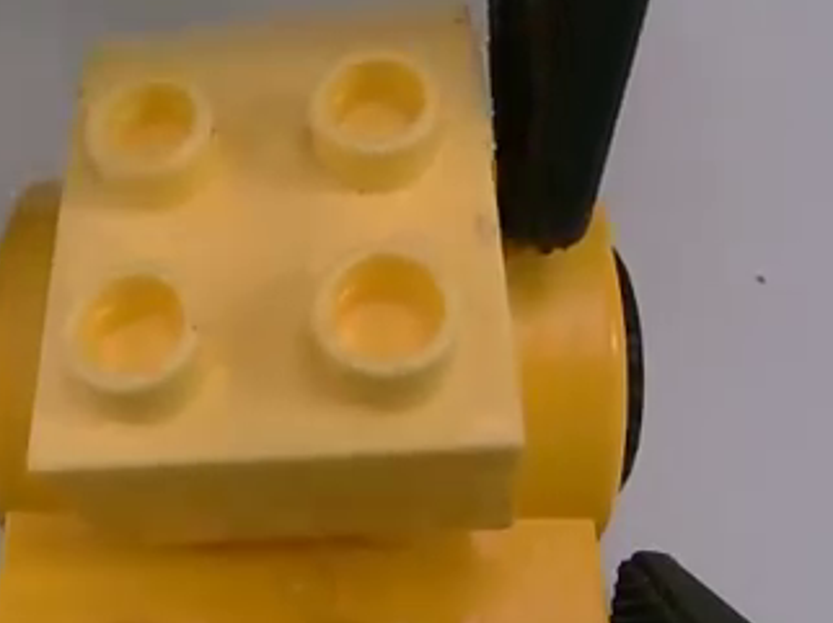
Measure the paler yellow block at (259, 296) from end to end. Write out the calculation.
Real span ~ 3.9 cm
Endpoints: (244, 30), (273, 536)
Span in the image = sqrt((273 - 244)**2 + (536 - 30)**2) = 507 px
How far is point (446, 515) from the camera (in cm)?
7.1
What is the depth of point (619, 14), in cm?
7.1
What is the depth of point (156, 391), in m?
0.06
